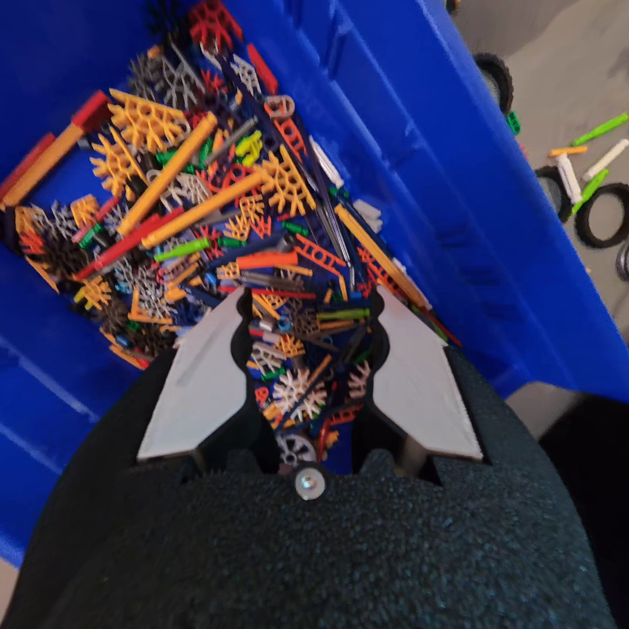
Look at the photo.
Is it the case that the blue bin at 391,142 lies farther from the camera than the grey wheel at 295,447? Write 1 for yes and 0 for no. 0
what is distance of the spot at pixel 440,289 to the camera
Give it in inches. 6.5 inches
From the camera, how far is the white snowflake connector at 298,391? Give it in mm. 185 millimeters
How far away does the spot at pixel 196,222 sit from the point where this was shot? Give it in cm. 16.4 centimeters
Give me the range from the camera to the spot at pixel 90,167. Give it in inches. 6.2 inches
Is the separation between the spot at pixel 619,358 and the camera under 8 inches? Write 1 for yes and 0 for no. 1
